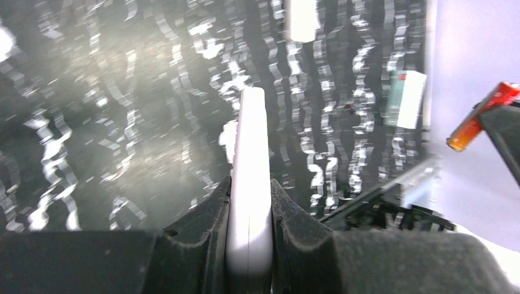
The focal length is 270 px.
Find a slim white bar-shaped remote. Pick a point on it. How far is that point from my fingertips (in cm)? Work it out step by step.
Where the fingertips would meet: pixel (250, 181), depth ≈ 14.9 cm
Slim white bar-shaped remote: pixel (249, 225), depth ≈ 9.3 cm
Ahead = object depth - fingertip depth = 9.3 - 14.9 = -5.6 cm
Right of the fingertips ≈ 0.1 cm
Down from the fingertips ≈ 0.9 cm
Distance = sqrt(ahead^2 + right^2 + down^2) = sqrt((-5.6)^2 + 0.1^2 + 0.9^2) = 5.7 cm
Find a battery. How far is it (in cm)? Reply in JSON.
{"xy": [503, 95], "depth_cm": 13.9}
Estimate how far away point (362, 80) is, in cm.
48.8
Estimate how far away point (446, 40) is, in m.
0.62
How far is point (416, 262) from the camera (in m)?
0.03
